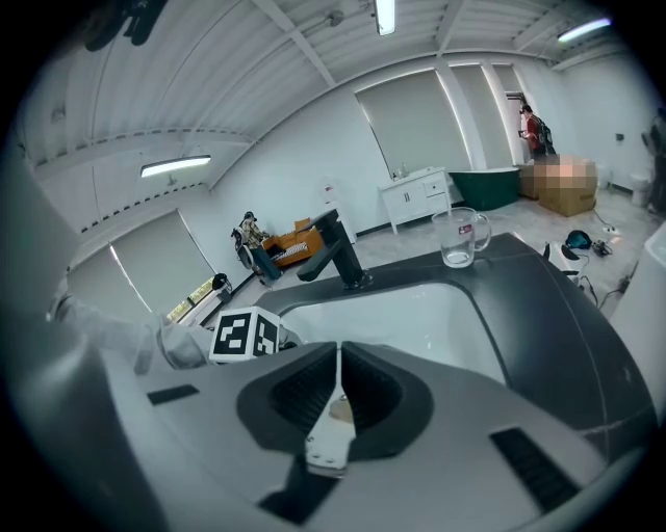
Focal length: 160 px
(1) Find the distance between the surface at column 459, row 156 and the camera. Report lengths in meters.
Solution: 2.0 metres
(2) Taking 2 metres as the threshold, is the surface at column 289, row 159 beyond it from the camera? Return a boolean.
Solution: True
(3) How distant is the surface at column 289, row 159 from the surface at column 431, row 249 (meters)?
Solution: 2.9 metres
